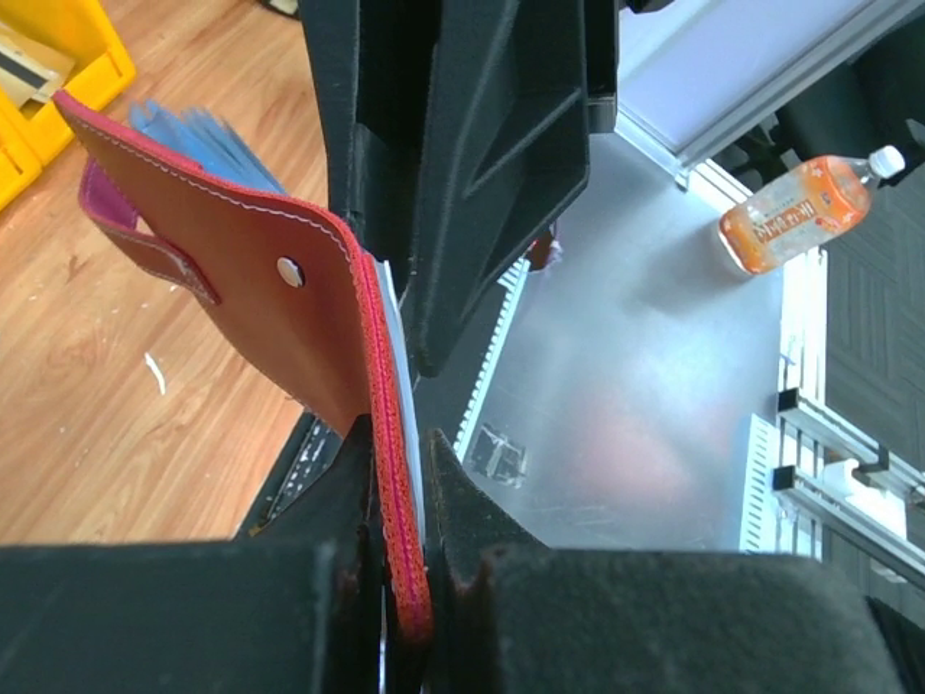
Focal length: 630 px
The orange bottle is approximately 9.3 centimeters in width.
The direct distance between the red cover near (308,331) and the orange bottle near (815,201) works out to 78.2 centimeters.
